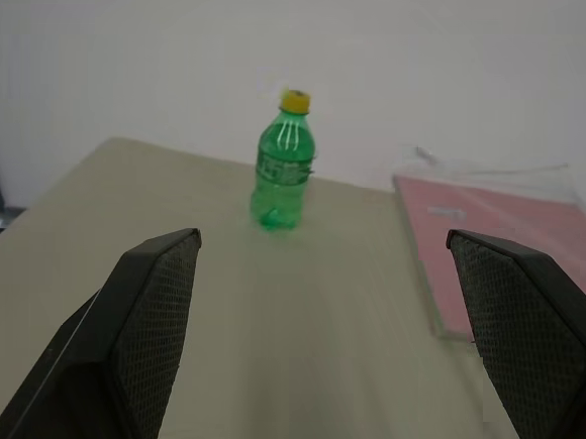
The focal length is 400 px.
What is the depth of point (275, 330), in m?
0.345
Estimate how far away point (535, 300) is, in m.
0.068
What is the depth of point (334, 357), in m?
0.331
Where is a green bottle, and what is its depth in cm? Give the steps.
Location: (287, 146)
Endpoints: (275, 228), (294, 91)
Size in pixels = sqrt((294 - 275)^2 + (228 - 91)^2) = 138 px
Physical size: about 15.6 cm
Depth = focal length * physical size / size in pixels = 400 * 15.6 / 138 = 45.2 cm
